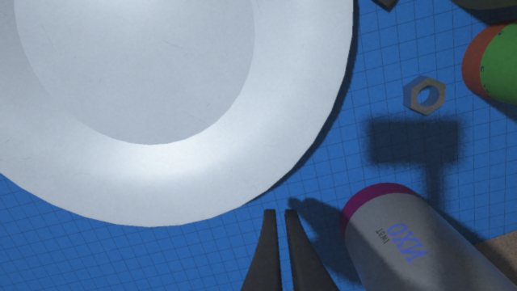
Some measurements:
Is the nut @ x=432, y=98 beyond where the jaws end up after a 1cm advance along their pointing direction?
Yes
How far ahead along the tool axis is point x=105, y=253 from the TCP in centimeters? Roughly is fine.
Roughly 3cm ahead of the tips.
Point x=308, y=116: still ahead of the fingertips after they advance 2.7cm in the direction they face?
No
